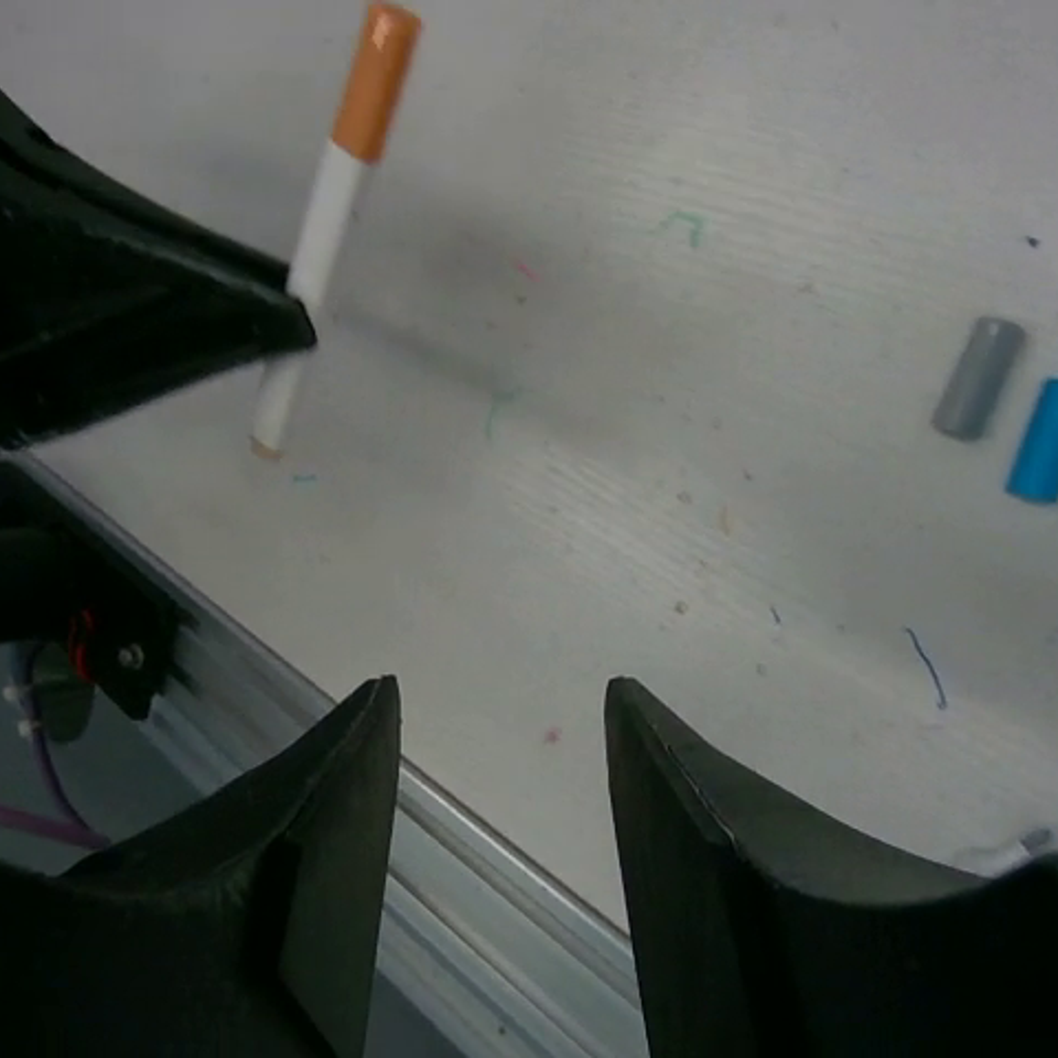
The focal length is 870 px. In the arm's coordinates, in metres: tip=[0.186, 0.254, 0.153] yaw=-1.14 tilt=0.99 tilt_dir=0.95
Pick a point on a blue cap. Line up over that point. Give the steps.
Blue cap: at (1043, 463)
Going straight down, the gripper lands at: (788, 577)
Error right in the picture ≈ 0.067 m
Error up in the picture ≈ 0.033 m
Picture right, in the arm's axes = (cos(yaw), sin(yaw)) = (cos(-1.14), sin(-1.14)) = (0.418, -0.909)
Picture up, in the arm's axes = (-sin(yaw), cos(yaw)) = (0.909, 0.418)
Move = error right × picture right + error up × picture up = 0.067 × (0.418, -0.909) + 0.033 × (0.909, 0.418) = (0.058, -0.047) m
New position = tip + move = (0.186, 0.254) + (0.058, -0.047) = (0.244, 0.207) m
Distance to move = √(0.058² + (-0.047)²) = 0.075 m
Lined up before the move (within 0.02 m)? 0.075 ≥ 0.02, so no
